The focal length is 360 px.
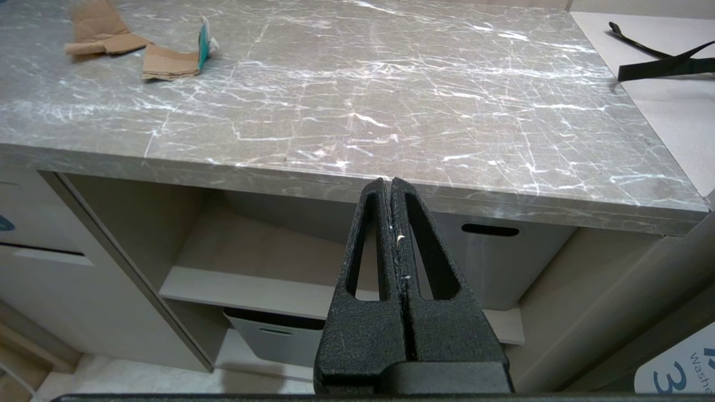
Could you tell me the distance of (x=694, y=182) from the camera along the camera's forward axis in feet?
1.18

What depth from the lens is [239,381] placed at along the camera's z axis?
3.395 ft

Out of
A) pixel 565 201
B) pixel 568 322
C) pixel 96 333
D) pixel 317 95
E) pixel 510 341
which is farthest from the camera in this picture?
pixel 96 333

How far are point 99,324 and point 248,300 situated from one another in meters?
0.43

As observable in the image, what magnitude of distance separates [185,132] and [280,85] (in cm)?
13.8

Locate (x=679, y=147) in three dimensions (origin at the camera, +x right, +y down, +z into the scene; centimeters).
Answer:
(35.5, -5.8, 39.8)

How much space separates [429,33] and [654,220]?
0.42 meters

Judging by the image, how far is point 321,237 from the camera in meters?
0.83

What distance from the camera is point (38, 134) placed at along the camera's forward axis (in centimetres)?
39.3

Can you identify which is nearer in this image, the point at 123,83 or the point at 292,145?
the point at 292,145

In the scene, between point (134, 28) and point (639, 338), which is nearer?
point (639, 338)

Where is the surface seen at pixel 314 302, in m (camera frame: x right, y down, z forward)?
(-0.089, 0.207, 0.730)

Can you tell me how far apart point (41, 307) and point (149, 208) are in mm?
444

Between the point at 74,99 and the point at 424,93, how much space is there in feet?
1.43

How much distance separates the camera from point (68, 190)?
513 millimetres

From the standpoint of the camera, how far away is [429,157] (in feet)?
1.22

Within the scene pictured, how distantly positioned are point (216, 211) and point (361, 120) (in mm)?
600

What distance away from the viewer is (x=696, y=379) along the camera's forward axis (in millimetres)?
314

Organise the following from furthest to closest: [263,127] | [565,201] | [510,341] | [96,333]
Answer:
[96,333] → [510,341] → [263,127] → [565,201]

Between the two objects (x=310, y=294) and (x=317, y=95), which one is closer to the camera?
(x=317, y=95)

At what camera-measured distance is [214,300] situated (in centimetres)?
73.0

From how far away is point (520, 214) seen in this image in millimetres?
365

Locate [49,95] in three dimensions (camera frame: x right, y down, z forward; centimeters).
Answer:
(-38.5, -12.9, 44.8)
